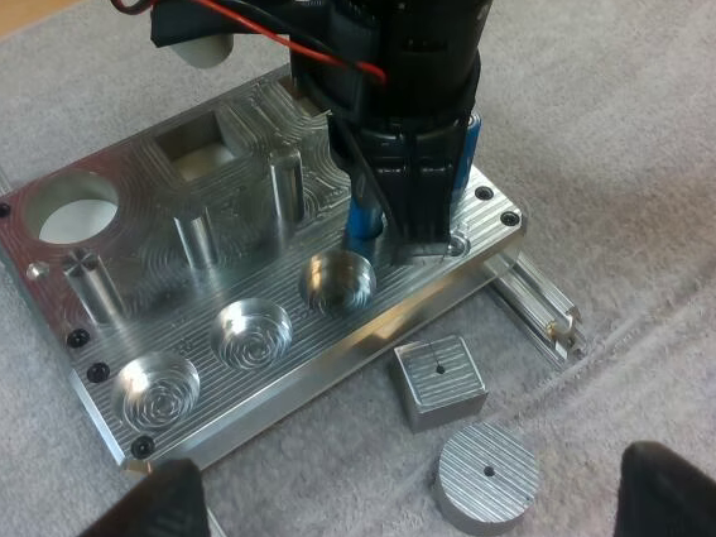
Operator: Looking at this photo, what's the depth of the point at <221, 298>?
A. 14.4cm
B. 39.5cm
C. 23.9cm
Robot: B. 39.5cm
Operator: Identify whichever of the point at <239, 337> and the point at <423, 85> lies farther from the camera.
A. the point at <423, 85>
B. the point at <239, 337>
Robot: B. the point at <239, 337>
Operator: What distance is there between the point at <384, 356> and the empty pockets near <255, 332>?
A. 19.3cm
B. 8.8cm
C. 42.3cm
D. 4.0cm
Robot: B. 8.8cm
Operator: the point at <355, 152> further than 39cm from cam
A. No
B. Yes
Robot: A. No
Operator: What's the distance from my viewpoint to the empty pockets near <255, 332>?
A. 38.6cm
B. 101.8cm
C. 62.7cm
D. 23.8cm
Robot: A. 38.6cm
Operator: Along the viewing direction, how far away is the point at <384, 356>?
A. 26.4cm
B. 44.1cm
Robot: B. 44.1cm
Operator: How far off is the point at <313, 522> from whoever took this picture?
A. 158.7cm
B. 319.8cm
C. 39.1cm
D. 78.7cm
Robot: C. 39.1cm
